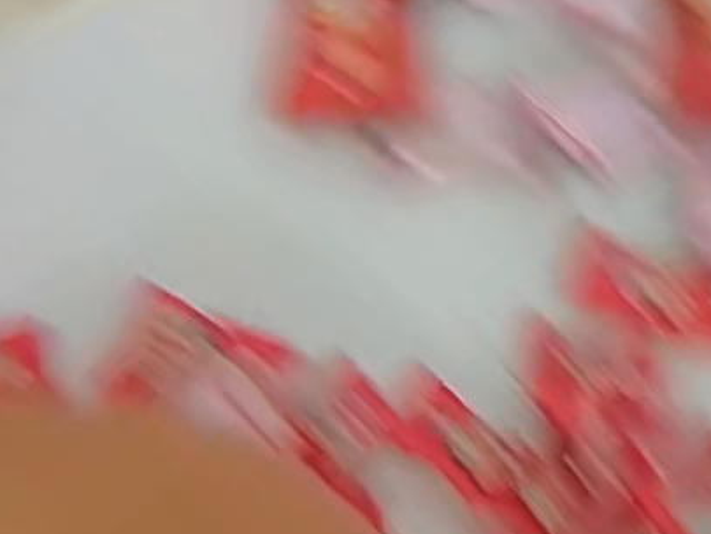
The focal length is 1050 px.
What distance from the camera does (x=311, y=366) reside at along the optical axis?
1.121 ft

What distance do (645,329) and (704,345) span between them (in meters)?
0.019

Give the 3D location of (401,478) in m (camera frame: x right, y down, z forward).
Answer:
(0.013, 0.068, 0.337)

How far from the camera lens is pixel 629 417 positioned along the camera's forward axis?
361 mm

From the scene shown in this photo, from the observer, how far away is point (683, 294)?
1.238 ft

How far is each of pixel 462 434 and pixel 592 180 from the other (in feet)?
0.331

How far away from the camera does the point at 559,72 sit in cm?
38.6

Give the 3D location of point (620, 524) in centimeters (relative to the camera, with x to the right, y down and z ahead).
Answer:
(8.0, 8.1, 34.3)

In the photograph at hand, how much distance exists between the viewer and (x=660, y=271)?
379mm

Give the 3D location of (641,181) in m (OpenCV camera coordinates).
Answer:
(0.094, -0.028, 0.383)

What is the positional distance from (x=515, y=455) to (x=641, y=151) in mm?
115

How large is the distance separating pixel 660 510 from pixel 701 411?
3.8 cm

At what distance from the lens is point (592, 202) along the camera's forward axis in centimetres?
37.9

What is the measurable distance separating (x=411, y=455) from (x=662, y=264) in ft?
0.366

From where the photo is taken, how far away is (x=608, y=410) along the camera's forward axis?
360mm

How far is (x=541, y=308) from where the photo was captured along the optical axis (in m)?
0.369

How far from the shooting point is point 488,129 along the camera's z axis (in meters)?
0.376

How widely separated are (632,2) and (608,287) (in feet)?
0.339
